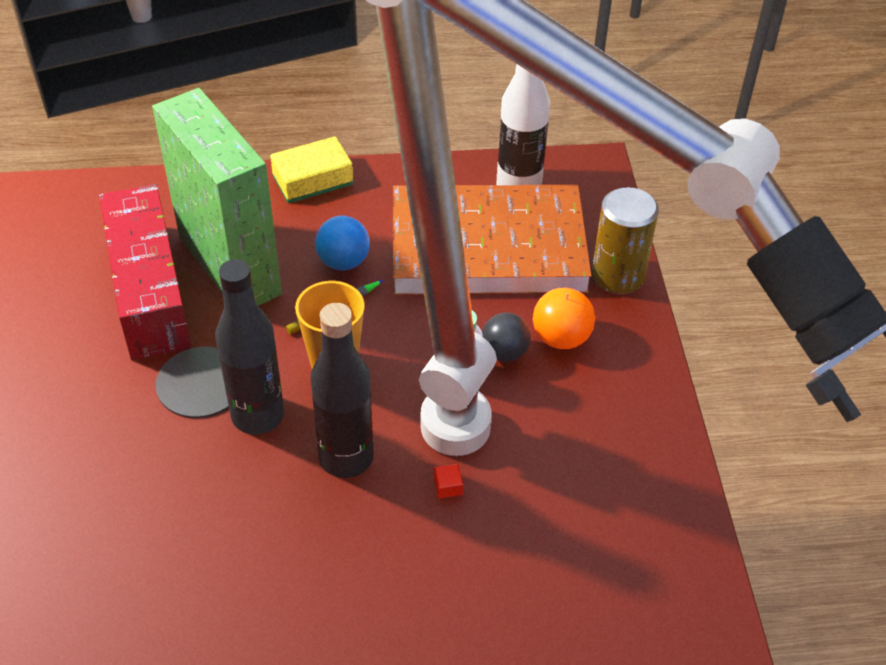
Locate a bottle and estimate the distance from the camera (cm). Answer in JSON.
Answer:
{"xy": [342, 397], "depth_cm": 121.7}

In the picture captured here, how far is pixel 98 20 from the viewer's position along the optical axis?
10.252 ft

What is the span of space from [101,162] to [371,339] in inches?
69.64

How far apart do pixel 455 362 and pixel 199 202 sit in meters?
0.375

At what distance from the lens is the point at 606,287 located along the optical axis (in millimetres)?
1497

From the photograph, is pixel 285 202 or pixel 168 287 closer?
pixel 168 287

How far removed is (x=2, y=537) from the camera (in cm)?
126.7

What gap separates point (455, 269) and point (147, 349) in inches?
17.41

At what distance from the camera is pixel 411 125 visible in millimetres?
1041

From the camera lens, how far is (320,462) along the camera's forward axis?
1.330 m

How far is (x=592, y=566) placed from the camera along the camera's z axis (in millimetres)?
1256

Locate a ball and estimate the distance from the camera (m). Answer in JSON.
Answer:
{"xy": [507, 336], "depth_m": 1.390}

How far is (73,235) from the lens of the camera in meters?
1.554

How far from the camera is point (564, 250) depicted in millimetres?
1509

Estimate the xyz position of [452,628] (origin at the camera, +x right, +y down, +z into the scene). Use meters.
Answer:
(0.010, 0.291, 1.209)

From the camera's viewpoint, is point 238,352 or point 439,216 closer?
point 439,216

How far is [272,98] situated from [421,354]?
1888 mm

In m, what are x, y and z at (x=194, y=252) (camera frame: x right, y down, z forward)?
(-0.308, -0.099, 1.523)

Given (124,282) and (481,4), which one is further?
(124,282)
